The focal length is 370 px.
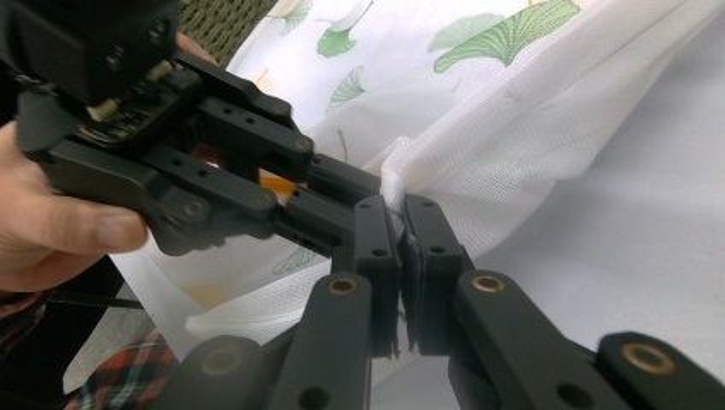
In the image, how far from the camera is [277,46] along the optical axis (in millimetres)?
360

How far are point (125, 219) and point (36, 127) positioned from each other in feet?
0.15

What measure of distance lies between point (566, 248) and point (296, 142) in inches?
4.72

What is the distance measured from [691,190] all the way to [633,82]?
42 mm

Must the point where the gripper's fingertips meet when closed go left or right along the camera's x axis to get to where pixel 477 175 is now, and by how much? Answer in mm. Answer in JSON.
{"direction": "right", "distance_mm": 34}

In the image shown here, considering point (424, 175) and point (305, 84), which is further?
point (305, 84)

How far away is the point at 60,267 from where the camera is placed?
0.18m

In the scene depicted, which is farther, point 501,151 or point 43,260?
point 43,260

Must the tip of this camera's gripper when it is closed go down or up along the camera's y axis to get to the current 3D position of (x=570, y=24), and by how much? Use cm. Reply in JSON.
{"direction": "up", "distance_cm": 6.7}

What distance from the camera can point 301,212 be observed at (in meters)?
0.15

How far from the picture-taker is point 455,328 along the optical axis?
0.247ft

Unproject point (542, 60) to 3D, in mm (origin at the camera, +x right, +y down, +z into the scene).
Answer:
(59, -47, 122)

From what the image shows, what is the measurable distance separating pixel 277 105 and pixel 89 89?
0.08 metres

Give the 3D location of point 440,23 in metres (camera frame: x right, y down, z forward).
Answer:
(0.052, -0.122, 0.248)

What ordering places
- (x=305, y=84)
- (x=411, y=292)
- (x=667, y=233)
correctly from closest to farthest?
1. (x=411, y=292)
2. (x=667, y=233)
3. (x=305, y=84)

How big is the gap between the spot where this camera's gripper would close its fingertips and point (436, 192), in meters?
0.03

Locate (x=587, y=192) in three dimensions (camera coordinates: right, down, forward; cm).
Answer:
(8.8, -0.5, 14.4)

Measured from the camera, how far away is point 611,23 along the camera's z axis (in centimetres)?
12.1

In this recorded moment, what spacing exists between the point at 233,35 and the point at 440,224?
40.8cm

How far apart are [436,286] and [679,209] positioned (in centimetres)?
10.4

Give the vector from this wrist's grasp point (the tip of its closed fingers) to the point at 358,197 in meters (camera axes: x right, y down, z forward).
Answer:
(-0.011, -0.010, 0.056)

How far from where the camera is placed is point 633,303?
12.1 cm

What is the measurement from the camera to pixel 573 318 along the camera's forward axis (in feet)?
0.42

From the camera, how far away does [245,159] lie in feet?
0.59

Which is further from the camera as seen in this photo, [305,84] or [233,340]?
[305,84]

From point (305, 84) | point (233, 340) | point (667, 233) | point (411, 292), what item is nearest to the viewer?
point (233, 340)

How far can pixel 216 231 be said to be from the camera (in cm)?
14.4
